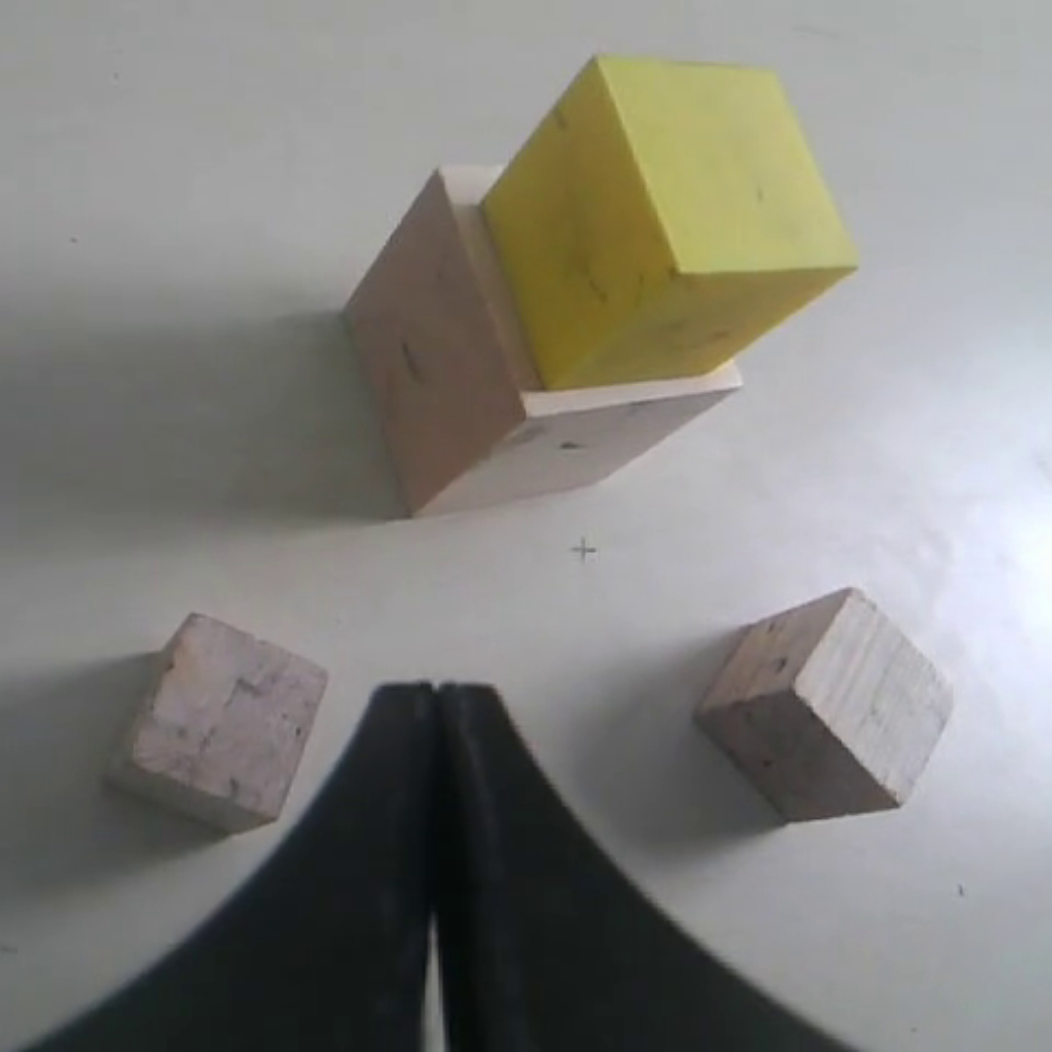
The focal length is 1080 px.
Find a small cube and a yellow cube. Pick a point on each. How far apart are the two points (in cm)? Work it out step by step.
Small cube: at (825, 706), depth ≈ 32.5 cm
Yellow cube: at (665, 220), depth ≈ 24.2 cm
Gap across the image ≈ 14.2 cm
Depth gap = 32.5 - 24.2 = 8.3 cm
Total distance = √(gap across the image² + depth gap²) = √(14.2² + 8.3²) = 16.4 cm
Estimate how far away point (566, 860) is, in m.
0.081
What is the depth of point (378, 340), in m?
0.349
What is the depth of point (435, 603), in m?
0.340
